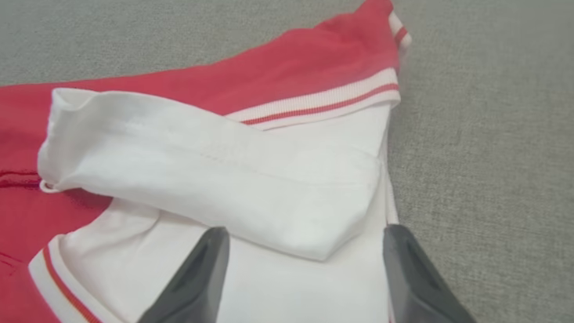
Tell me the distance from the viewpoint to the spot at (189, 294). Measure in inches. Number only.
3.1
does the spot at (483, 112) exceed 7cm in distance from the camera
Yes
